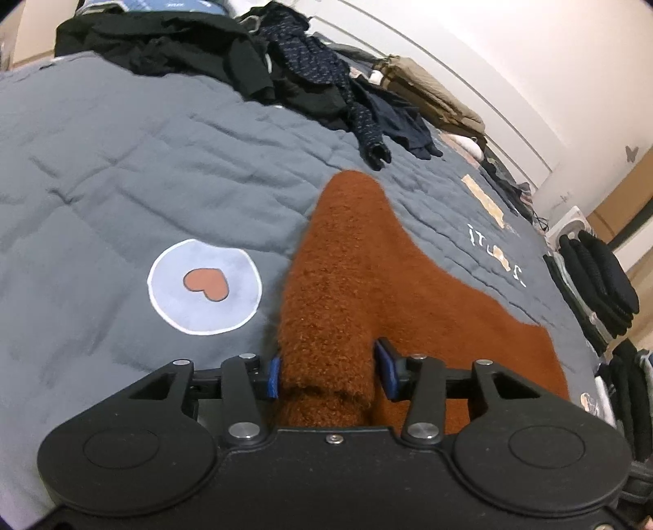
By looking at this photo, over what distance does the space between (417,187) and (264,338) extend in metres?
0.417

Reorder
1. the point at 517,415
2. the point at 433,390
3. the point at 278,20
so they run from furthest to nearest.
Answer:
the point at 278,20
the point at 433,390
the point at 517,415

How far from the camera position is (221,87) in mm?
340

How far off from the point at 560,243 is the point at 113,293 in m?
1.172

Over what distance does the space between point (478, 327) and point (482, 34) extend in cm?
175.3

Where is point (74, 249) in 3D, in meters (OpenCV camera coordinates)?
(-0.145, -0.011, 0.124)

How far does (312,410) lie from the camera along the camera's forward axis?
10.7 cm

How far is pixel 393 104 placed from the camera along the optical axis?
768mm

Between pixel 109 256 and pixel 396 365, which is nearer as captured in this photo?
pixel 396 365

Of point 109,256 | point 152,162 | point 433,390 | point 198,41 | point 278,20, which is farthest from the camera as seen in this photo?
point 278,20

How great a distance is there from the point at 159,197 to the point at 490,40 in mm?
1841

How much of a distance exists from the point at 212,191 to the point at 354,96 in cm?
50.2

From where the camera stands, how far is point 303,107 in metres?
0.405

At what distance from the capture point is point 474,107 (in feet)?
4.601

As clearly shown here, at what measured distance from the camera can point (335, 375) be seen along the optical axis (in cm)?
11.4

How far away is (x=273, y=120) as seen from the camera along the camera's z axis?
0.352 meters

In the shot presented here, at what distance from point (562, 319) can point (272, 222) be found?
71.4cm

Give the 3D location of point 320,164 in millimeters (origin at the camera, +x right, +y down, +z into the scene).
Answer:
(-17, -121, 339)

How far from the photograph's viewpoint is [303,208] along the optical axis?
264mm

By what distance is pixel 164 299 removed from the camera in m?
0.144

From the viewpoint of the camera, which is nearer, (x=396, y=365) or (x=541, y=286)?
(x=396, y=365)

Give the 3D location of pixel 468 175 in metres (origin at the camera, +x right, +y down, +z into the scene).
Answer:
(0.441, -0.311, 0.917)

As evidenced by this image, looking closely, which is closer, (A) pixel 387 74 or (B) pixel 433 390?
(B) pixel 433 390
